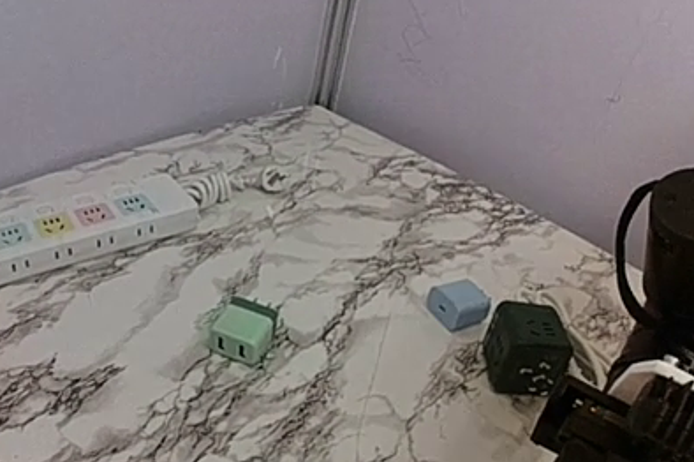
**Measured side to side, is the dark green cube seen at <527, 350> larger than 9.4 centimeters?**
No.

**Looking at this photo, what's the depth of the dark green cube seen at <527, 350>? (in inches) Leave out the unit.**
18.1

